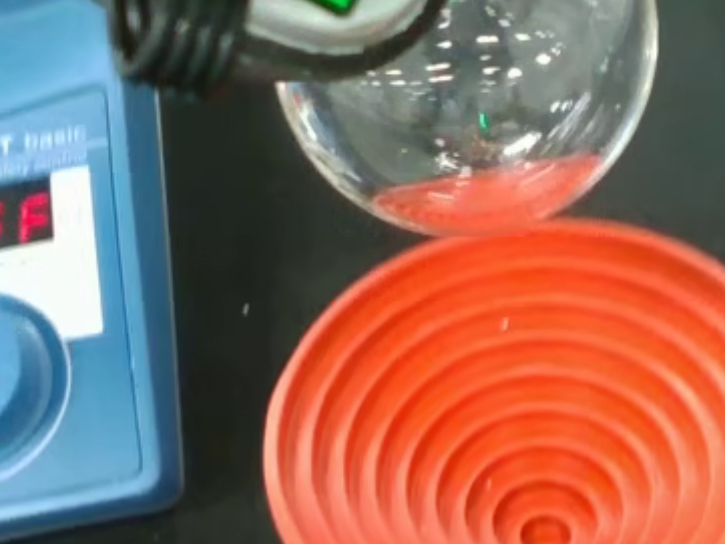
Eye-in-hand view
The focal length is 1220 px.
Input: How far back from the lens is the red ribbed stand seen at column 547, row 512, in mm?
Output: 231
Input: distance from camera to the spot at pixel column 103, row 131, in mm?
Output: 278
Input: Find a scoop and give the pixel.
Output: Not in frame
